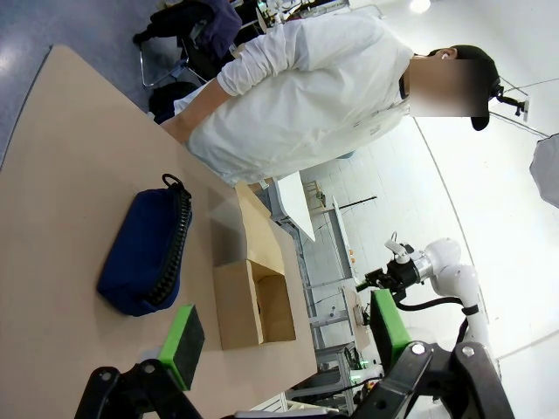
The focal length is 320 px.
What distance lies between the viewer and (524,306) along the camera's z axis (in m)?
3.224

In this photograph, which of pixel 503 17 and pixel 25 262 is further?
pixel 503 17

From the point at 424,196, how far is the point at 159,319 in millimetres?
4528

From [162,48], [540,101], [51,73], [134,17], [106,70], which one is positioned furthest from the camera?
[540,101]

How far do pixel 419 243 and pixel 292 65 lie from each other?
13.252 ft

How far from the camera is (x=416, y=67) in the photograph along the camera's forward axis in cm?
68.0

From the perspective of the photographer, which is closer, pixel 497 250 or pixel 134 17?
pixel 134 17

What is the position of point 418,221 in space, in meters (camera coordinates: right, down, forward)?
(1.973, 0.103, 4.252)

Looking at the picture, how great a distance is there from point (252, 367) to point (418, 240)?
13.141 feet

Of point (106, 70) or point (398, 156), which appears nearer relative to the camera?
point (106, 70)

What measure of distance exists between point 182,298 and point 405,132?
5000mm

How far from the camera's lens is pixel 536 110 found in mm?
3306

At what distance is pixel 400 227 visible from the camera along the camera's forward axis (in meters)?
4.323

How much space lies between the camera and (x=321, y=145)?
2.769 ft

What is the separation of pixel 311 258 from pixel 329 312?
78.8cm

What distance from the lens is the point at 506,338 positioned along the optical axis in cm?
320.1

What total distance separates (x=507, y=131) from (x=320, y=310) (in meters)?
4.008

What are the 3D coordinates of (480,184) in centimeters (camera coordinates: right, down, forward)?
(294.4, -43.3, 402.4)

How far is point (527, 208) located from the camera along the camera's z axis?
11.735 ft

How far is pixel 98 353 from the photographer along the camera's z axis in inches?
12.75

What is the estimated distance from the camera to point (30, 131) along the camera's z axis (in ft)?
0.989

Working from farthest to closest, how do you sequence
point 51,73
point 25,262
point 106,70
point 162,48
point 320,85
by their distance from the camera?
point 162,48 > point 106,70 > point 320,85 > point 51,73 > point 25,262

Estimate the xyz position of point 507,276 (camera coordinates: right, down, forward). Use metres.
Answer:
(3.072, 0.842, 3.470)
